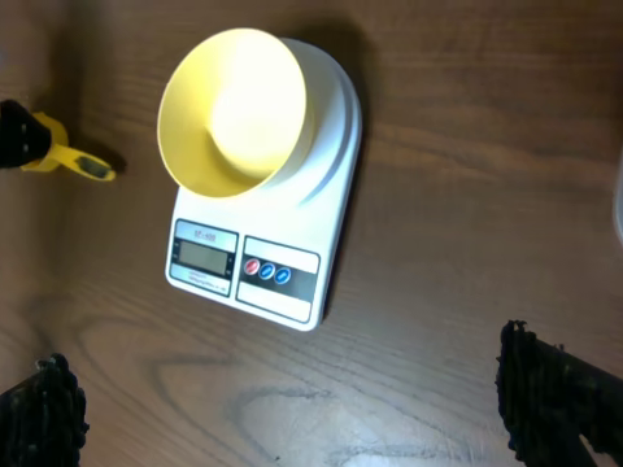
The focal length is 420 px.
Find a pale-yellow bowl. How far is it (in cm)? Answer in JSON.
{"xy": [232, 122], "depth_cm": 33.3}
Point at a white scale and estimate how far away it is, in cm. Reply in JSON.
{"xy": [253, 244], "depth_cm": 34.0}
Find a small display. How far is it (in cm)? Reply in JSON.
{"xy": [197, 254], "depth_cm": 36.7}
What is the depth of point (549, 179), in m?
0.270
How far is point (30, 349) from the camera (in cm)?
48.5
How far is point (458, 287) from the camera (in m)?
0.289
